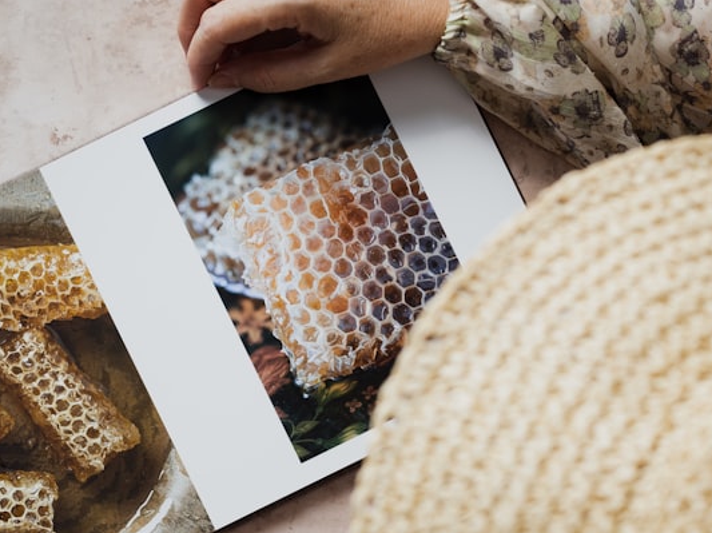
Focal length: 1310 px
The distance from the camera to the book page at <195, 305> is 70.4 cm.
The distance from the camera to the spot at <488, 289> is 45.6 cm.
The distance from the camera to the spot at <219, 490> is 70.7 cm.
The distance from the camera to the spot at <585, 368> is 44.2 cm.
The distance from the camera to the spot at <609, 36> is 67.0 cm.
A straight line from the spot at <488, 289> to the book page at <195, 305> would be 26.7 cm long.
